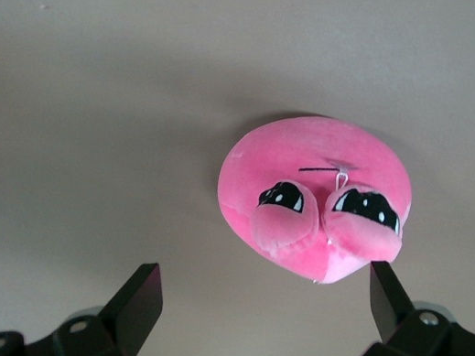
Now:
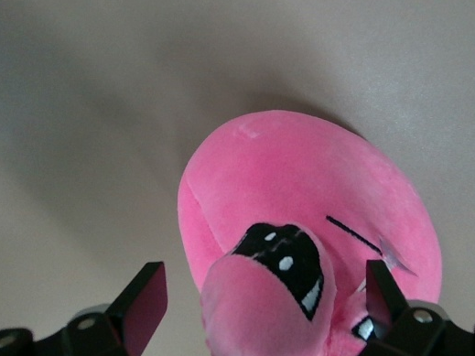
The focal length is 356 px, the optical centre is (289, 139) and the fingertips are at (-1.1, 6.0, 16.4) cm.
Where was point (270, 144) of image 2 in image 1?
[250, 153]
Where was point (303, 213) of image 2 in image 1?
[285, 175]
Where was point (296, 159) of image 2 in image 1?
[267, 152]
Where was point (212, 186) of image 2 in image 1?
[234, 194]
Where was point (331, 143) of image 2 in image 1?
[283, 131]
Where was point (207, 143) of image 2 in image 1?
[221, 176]
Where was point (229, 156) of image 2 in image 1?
[234, 173]
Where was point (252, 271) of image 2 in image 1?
[263, 208]
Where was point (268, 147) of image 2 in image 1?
[250, 155]
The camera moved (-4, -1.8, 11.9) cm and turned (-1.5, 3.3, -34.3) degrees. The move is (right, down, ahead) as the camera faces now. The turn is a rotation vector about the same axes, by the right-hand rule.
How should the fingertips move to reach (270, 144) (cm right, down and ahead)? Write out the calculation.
Same point in image 1: (250, 153)
Lens distortion: small
Corrected for the turn = (250, 153) rotated by (1.5, -3.3, 34.3) degrees = (232, 114)
Disparity in x = 232 - 270 = -38 px
Pixels from centre = 232 - 289 = -57 px
Depth = (focal length * move right - pixels from centre * move ahead) / disparity = (356 * (-4) - (-57) * 11.9) / (-38) = (-1424 - (-678.3)) / (-38) = -745.7 / (-38) = 19.6 cm
Right of the camera = (x - centre x) * depth / focal length = (270 - 289) * 19.6 / 356 = -1.0 cm
Down from the camera = (y - centre y) * depth / focal length = (144 - 139) * 19.6 / 356 = 0.3 cm
Offset = (right, down, depth) - fingertips = (-1.0, 0.3, 19.6) - (-1.1, 6.0, 16.4) = (0.1, -5.7, 3.2) cm
Would closing now pinch that exact spot? no
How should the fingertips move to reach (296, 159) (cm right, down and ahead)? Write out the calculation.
Same point in image 1: (267, 152)
Lens distortion: small
Corrected for the turn = (267, 152) rotated by (1.5, -3.3, 34.3) degrees = (247, 123)
Disparity in x = 247 - 296 = -49 px
Pixels from centre = 247 - 289 = -42 px
Depth = (focal length * move right - pixels from centre * move ahead) / disparity = (356 * (-4) - (-42) * 11.9) / (-49) = (-1424 - (-499.8)) / (-49) = -924.2 / (-49) = 18.9 cm
Right of the camera = (x - centre x) * depth / focal length = (296 - 289) * 18.9 / 356 = 0.4 cm
Down from the camera = (y - centre y) * depth / focal length = (159 - 139) * 18.9 / 356 = 1.1 cm
Offset = (right, down, depth) - fingertips = (0.4, 1.1, 18.9) - (-1.1, 6.0, 16.4) = (1.5, -4.9, 2.5) cm
Would closing now pinch that exact spot? no
